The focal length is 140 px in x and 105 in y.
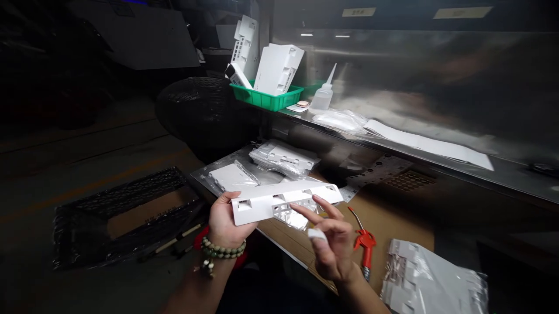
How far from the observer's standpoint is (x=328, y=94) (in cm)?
45.9

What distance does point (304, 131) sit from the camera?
79.8cm

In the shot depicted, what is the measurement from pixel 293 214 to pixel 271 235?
137mm

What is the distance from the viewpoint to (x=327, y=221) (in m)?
0.18

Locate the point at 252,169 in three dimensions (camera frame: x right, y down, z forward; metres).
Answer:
(-0.146, 0.091, 0.791)

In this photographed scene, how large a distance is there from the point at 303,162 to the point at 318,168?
169 millimetres

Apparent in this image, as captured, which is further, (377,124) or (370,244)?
(370,244)

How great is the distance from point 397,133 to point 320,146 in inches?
15.70

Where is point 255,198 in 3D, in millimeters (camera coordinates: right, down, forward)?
(-39, 97, 246)

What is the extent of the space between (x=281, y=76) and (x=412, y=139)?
0.48m

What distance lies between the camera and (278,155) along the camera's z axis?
67.9 cm

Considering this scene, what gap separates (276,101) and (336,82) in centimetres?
23.8

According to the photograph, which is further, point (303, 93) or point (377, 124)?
point (303, 93)

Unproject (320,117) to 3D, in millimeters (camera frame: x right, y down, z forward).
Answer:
(147, -182, 464)

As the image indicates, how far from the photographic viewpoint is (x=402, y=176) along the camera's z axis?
553 millimetres

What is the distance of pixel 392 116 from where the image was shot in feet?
1.45

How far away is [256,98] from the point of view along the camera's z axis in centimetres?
50.7

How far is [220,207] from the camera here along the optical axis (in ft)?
0.77

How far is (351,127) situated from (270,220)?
1.804 ft

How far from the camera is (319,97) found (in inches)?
18.58
